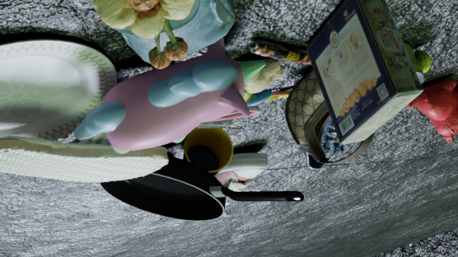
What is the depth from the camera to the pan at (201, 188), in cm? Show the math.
Opposite edges: (101, 184), (303, 198)
Actual span across the view ≈ 30.8 cm
Apparent span = √((303 − 101)² + (198 − 184)²) = 202 px
Focal length ≈ 760 px
Distance = focal length × actual span / apparent span = 760 × 30.8 / 202 = 115.9 cm
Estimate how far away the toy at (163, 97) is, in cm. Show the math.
Opposite edges: (74, 134), (243, 75)
Actual span across the view ≈ 21.6 cm
Apparent span = √((243 − 74)² + (134 − 75)²) = 179 px
Distance = focal length × actual span / apparent span = 760 × 21.6 / 179 = 91.7 cm
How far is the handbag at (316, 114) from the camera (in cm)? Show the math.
Opposite edges: (291, 88), (355, 158)
Actual span across the view ≈ 13.3 cm
Apparent span = √((355 − 291)² + (158 − 88)²) = 95 px
Distance = focal length × actual span / apparent span = 760 × 13.3 / 95 = 106.4 cm
